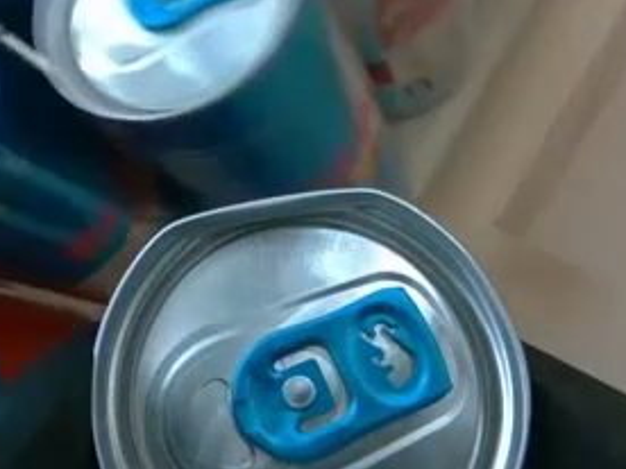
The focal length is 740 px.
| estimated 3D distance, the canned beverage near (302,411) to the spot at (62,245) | 4 inches. |
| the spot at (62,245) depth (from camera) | 7 inches. |
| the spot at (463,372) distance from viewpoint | 4 inches. |
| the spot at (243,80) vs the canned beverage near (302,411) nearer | The canned beverage near (302,411). |
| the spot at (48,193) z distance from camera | 6 inches. |
